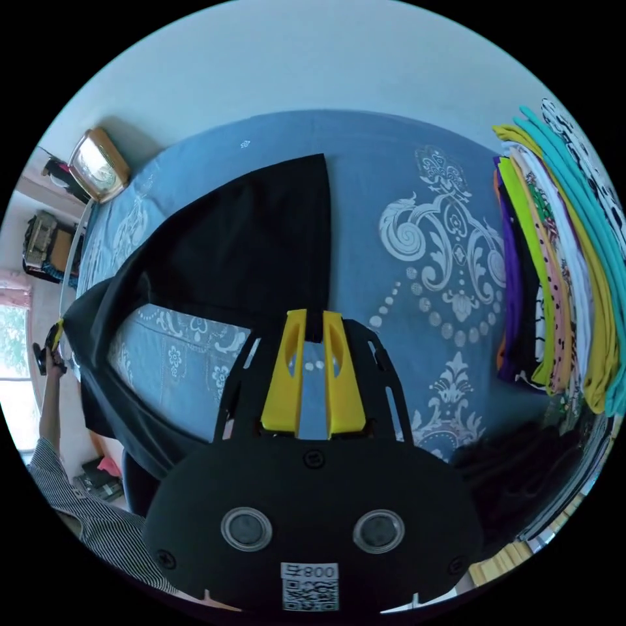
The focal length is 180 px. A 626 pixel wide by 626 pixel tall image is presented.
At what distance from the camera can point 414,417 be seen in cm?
24.4

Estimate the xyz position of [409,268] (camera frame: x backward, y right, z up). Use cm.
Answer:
(-26.3, 15.1, 7.9)

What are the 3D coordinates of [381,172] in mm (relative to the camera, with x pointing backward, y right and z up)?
(-276, 128, 281)

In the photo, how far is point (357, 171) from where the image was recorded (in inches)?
11.10

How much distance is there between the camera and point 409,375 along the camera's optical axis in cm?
25.4

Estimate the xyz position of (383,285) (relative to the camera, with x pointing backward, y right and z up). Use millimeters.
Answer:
(-268, 105, 50)

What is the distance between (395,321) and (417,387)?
11.1 cm

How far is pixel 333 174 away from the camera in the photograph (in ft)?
0.94

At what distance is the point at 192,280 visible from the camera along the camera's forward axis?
1.018ft

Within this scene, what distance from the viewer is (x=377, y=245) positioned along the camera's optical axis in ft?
0.89

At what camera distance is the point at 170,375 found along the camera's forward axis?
0.32m

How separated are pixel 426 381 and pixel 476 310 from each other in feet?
0.49

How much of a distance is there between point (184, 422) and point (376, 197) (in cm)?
60.5

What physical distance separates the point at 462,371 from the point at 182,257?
1.881ft

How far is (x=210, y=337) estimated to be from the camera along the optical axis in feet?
1.00

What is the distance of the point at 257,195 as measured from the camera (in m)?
0.30

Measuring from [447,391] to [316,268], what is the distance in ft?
0.97

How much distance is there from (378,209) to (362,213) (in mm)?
30
